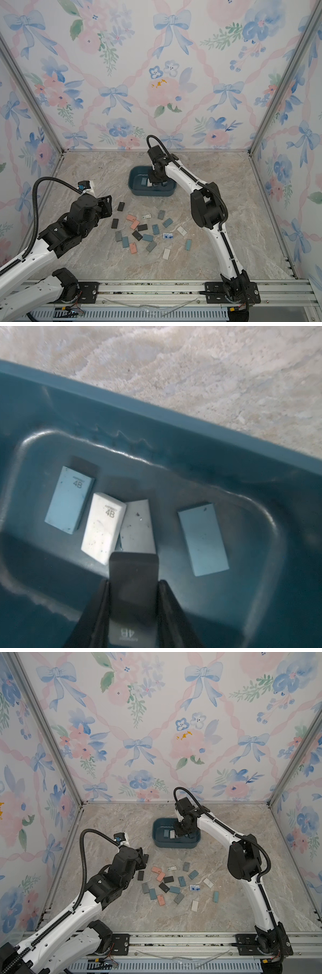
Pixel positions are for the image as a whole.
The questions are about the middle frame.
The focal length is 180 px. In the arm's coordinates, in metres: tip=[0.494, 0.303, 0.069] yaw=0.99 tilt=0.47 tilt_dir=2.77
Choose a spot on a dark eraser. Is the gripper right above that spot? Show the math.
Dark eraser: pixel (133, 566)
Going straight down, the gripper lands at: (136, 590)
Offset right in the picture ≈ 0.000 m
Offset up in the picture ≈ 0.015 m
Picture right, in the arm's axes = (cos(yaw), sin(yaw)) = (cos(0.99), sin(0.99)) = (0.549, 0.836)
Picture up, in the arm's axes = (-sin(yaw), cos(yaw)) = (-0.836, 0.549)
Move = offset right × picture right + offset up × picture up = 0.000 × (0.549, 0.836) + 0.015 × (-0.836, 0.549) = (-0.013, 0.008) m
New position = tip + move = (0.494, 0.303) + (-0.013, 0.008) = (0.481, 0.311) m
Distance to move = √((-0.013)² + 0.008²) = 0.015 m
Lined up (within 0.02 m)? 0.015 < 0.02, so yes
